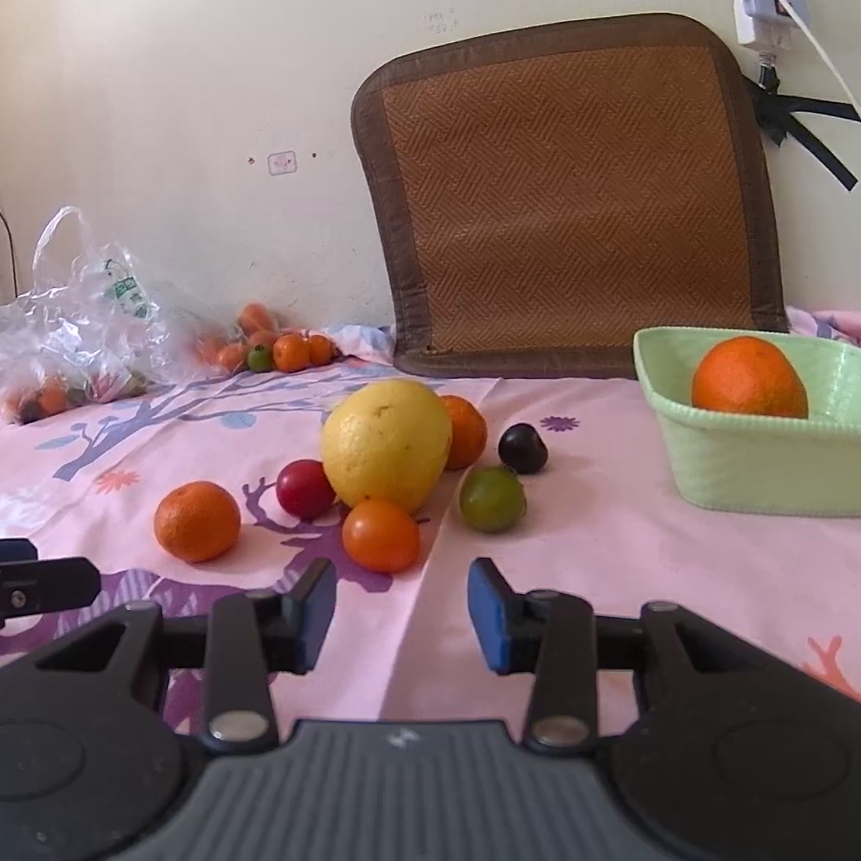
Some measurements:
**Looking from the camera, on which side of the red fruit at pixel (305, 488) would you fail to find the dark plum, left or right?**
left

**Using pixel coordinates with the origin at the top-left corner, does the red fruit at pixel (305, 488) have a smaller x value than the green fruit at pixel (491, 497)?**
yes

